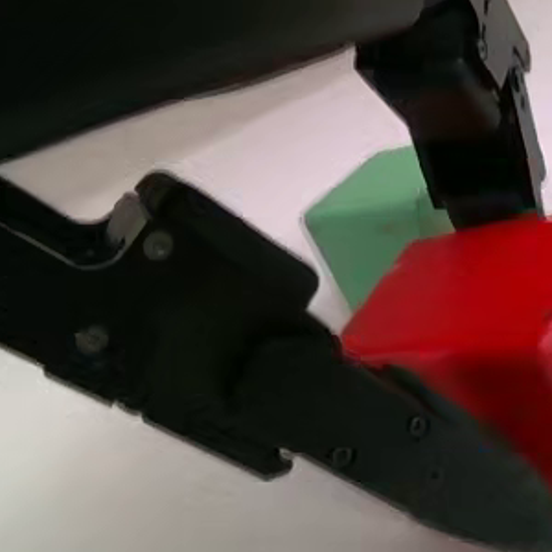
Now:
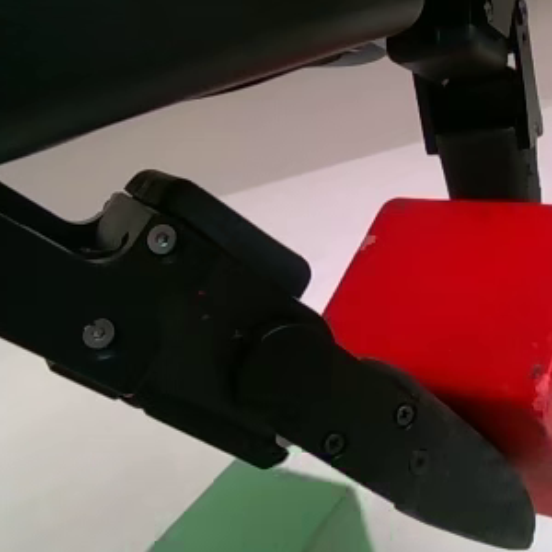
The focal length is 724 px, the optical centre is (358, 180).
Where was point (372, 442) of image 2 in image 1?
on the gripper
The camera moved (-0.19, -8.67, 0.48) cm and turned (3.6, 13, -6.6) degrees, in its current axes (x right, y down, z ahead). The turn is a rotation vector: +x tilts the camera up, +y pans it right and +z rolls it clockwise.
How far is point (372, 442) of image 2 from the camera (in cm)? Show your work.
Match in image 1: it moves with the camera, so can't triangulate
Estimated depth ≈ 9.6 cm
